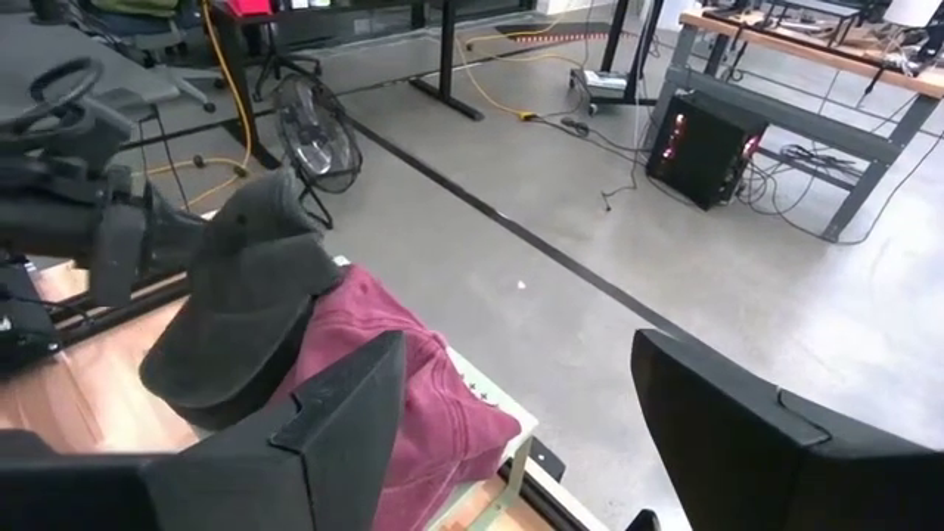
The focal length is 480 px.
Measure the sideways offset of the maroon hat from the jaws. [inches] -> My estimate is 1 inch to the left.
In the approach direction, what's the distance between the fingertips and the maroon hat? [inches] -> About 7 inches.
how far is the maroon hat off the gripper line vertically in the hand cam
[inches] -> Offset is 7 inches down.
